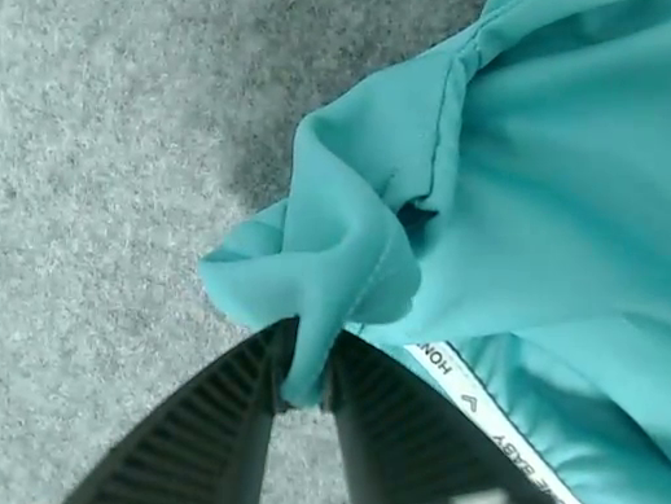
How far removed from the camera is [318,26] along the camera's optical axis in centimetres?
16.0

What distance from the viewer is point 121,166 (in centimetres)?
18.1

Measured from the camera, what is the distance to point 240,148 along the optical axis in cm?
17.5

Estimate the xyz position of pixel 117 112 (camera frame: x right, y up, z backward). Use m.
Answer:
(-0.065, 0.042, -0.175)

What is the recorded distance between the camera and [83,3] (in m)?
0.164

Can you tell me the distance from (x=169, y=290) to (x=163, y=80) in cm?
6.8

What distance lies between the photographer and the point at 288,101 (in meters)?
0.169

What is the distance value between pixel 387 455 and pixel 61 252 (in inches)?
5.65

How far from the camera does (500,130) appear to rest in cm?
14.3

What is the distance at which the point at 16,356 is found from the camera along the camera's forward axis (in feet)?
0.695

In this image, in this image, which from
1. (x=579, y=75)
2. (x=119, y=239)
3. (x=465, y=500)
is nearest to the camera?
(x=465, y=500)

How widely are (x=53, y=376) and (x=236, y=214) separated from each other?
9.5cm

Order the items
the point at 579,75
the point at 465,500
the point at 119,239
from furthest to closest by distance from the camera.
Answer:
the point at 119,239, the point at 579,75, the point at 465,500

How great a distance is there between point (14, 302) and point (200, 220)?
0.075 metres

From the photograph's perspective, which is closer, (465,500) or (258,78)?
(465,500)

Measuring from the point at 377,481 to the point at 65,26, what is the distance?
15.1cm

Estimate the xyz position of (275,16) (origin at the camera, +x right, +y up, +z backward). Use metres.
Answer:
(-0.017, 0.065, -0.161)

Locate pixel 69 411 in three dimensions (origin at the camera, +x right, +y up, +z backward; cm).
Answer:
(-9.7, -5.8, -21.8)

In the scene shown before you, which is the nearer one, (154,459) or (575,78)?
(154,459)

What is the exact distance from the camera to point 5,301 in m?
0.204

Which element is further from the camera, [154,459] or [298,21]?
[298,21]

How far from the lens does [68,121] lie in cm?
17.8
